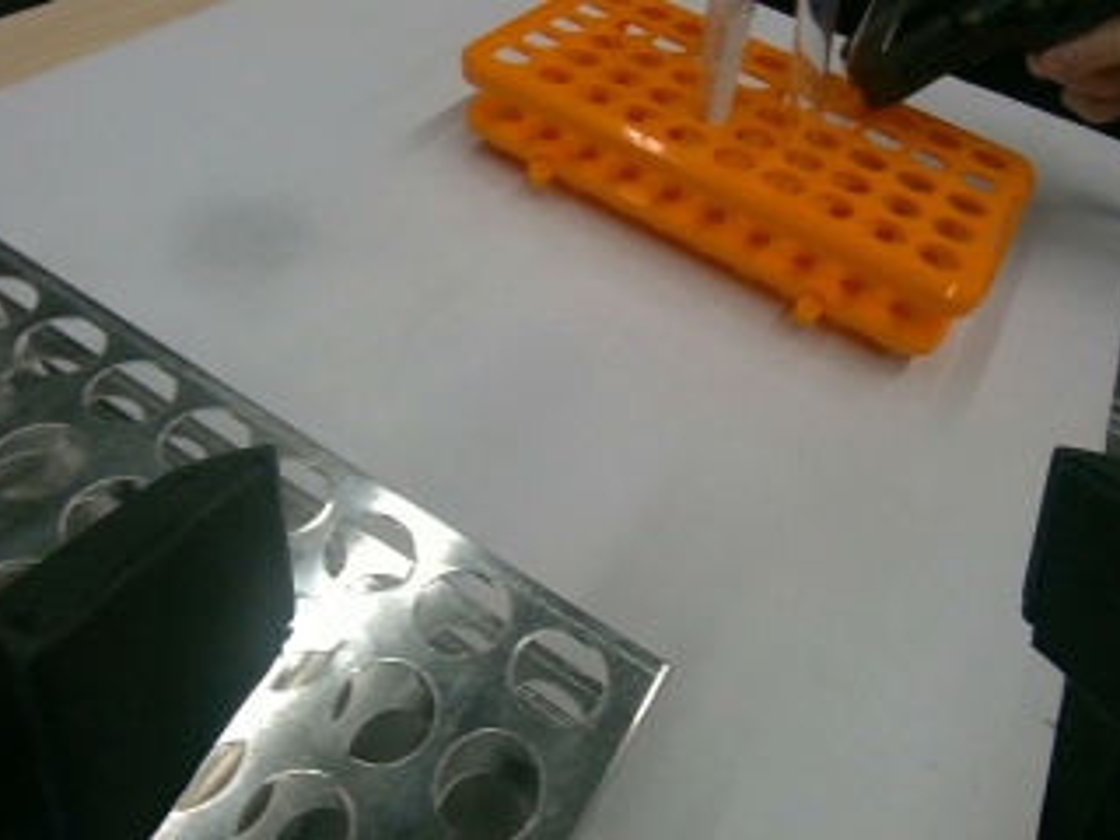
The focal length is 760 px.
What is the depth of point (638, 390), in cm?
29.2
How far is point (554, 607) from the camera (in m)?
0.156
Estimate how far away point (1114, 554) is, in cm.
7.5
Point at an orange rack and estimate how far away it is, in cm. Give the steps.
Location: (852, 204)
Edge pixels: (472, 48), (992, 274)
Size in pixels = sqrt((992 - 472)^2 + (274 - 48)^2) = 567 px
Real size ≈ 23.8 cm
Depth = focal length * real size / size in pixels = 760 * 23.8 / 567 = 31.9 cm
